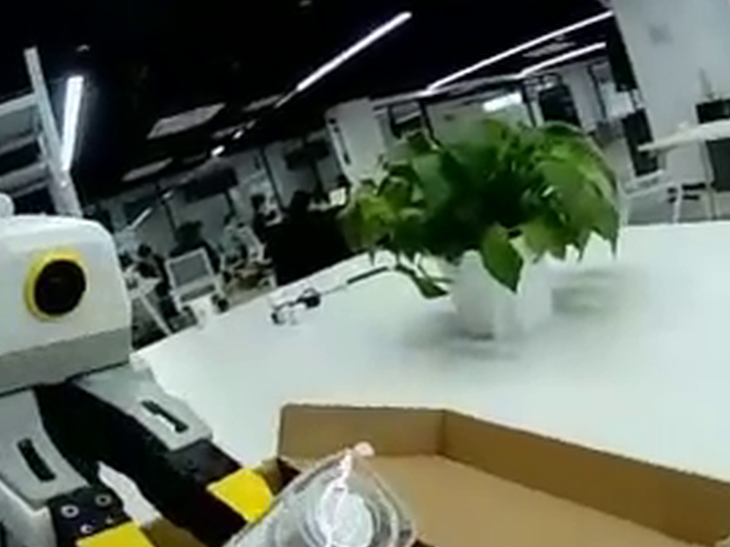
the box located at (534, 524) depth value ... 30.1 cm
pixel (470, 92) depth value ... 581.0 cm
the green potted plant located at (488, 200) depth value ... 66.6 cm
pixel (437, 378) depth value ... 68.5 cm
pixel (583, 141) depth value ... 69.2 cm
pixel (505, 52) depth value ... 561.4 cm
